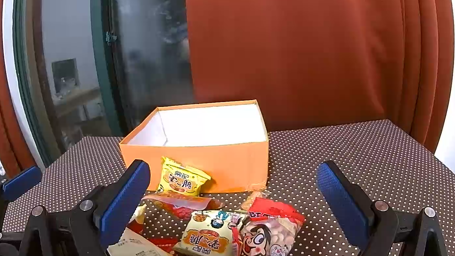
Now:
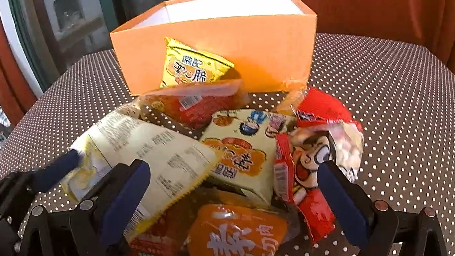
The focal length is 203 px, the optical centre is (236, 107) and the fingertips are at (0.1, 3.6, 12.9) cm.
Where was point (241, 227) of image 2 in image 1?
out of view
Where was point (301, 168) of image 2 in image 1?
[246, 246]
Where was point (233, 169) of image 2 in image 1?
[208, 249]
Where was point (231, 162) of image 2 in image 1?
[207, 244]
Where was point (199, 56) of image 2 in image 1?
[186, 172]
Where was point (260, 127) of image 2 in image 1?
[224, 222]
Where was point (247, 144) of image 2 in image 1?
[216, 233]
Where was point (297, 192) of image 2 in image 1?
out of view
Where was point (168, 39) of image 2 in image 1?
[164, 158]
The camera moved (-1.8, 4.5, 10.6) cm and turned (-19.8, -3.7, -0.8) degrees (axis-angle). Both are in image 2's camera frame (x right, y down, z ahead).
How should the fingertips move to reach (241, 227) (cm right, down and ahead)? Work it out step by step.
Match in image 1: out of view, so can't triangulate
Depth by eye ≈ 10.5 cm
Right of the camera ≈ 0.3 cm
Down from the camera ≈ 7.1 cm
From the fingertips = (right, down, depth) − fingertips = (0.3, 7.1, 10.5) − (0.1, 3.6, 12.9) = (0.2, 3.5, -2.4) cm
If I closed now, would that point be between the fingertips? no
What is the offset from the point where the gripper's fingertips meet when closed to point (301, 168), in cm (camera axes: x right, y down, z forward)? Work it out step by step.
Match in image 1: (246, 246)
Lens distortion: noticeable, but triangulation still works here
Without the rotation = (246, 246) rotated by (19.8, 3.7, 0.8) degrees = (256, 160)
Parallax in x = 256 − 301 = -45 px
Pixels from centre = 256 − 236 = 20 px
Depth = (focal length × move right − pixels from centre × move ahead) ÷ parallax = (203 × (-1.8) − 20 × 10.6) ÷ (-45) = (-365.4 − 212) ÷ (-45) = -577.4 ÷ (-45) = 12.8 cm
Right of the camera ≈ 4.4 cm
Down from the camera ≈ 4.1 cm
From the fingertips = (right, down, depth) − fingertips = (4.4, 4.1, 12.8) − (0.1, 3.6, 12.9) = (4.3, 0.5, -0.1) cm
If I closed now, would that point be between the fingertips? maybe
